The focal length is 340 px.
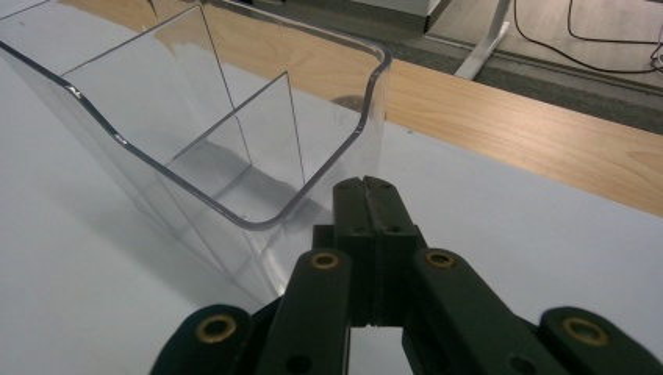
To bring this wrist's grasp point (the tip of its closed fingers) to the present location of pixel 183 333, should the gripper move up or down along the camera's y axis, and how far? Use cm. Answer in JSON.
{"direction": "down", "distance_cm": 1.8}

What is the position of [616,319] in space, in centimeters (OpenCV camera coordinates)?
(12.2, 5.7, 14.4)

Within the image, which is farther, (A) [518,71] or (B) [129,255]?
(A) [518,71]

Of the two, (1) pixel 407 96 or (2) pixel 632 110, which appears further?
(2) pixel 632 110

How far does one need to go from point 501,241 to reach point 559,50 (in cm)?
159.4

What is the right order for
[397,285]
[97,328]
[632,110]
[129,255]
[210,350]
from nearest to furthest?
1. [210,350]
2. [397,285]
3. [97,328]
4. [129,255]
5. [632,110]

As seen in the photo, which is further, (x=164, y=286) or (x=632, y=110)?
(x=632, y=110)

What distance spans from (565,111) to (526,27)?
1.56 metres

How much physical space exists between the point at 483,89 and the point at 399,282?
0.808 feet

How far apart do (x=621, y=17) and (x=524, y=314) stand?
1.99 m

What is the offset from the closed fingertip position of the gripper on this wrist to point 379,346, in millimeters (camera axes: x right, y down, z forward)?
(11, 60, 29)

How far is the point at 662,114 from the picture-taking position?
1.14 meters

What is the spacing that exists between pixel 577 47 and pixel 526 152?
5.118 ft

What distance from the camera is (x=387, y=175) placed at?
19.8cm

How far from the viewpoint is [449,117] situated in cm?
25.7

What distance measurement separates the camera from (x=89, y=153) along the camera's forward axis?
0.22 metres

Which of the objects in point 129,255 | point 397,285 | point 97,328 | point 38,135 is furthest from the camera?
point 38,135

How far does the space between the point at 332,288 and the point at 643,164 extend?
26.1 cm

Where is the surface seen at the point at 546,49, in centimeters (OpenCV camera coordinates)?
(88.9, -56.8, 139.0)

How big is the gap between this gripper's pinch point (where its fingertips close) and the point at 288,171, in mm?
97

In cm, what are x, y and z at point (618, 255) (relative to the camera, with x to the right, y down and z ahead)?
(13.7, 3.3, 16.1)

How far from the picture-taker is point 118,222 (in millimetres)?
185

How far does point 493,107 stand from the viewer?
0.858ft

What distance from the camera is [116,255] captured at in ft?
0.57

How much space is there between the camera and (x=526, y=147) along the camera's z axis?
23.5 cm

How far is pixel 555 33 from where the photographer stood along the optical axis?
1459mm

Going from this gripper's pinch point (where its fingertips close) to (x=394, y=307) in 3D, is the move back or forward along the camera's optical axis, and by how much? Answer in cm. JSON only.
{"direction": "back", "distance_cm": 3.3}
